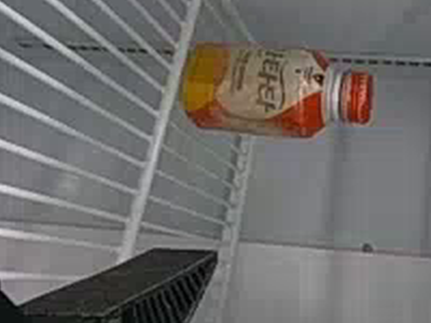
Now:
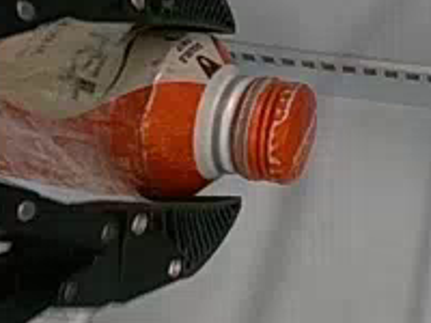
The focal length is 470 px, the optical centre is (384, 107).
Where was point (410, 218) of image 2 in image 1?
[420, 150]
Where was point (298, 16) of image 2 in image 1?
[345, 34]
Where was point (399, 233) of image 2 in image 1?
[414, 159]
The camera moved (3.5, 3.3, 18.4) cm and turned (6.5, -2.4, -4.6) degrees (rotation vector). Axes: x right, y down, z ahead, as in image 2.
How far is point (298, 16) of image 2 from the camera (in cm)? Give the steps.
Same point in image 1: (345, 34)
Lens distortion: small
With the camera's turn undone = (345, 34) rotated by (-6.5, 2.4, 4.6) degrees = (369, 86)
Parallax in x = 369 - 298 = 71 px
Pixels from centre = 369 - 384 = -15 px
Depth = (focal length * move right - pixels from centre * move ahead) / parallax = (470 * 3.5 - (-15) * 18.4) / 71 = (1645 - (-276)) / 71 = 1921 / 71 = 27.1 cm
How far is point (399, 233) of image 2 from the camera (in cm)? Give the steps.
Same point in image 1: (414, 159)
Lens distortion: small
With the camera's turn undone = (414, 159) rotated by (-6.5, 2.4, 4.6) degrees = (428, 217)
Parallax in x = 428 - 399 = 29 px
Pixels from centre = 428 - 384 = 44 px
Depth = (focal length * move right - pixels from centre * move ahead) / parallax = (470 * 3.5 - 44 * 18.4) / 29 = (1645 - 809.6) / 29 = 835.4 / 29 = 28.8 cm
